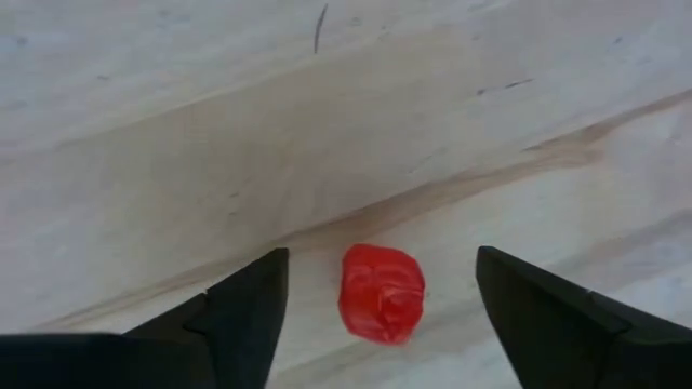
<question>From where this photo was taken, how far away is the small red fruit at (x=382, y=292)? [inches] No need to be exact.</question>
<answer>around 4 inches</answer>
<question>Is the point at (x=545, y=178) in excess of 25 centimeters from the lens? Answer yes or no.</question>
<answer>no</answer>
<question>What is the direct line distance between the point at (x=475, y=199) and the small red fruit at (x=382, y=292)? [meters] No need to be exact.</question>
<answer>around 0.05 meters</answer>
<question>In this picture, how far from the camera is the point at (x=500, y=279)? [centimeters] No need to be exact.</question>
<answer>around 9 centimeters</answer>
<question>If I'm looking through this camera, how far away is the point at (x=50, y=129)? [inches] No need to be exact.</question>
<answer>around 4 inches</answer>
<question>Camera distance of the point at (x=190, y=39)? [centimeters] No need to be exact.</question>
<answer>around 10 centimeters</answer>
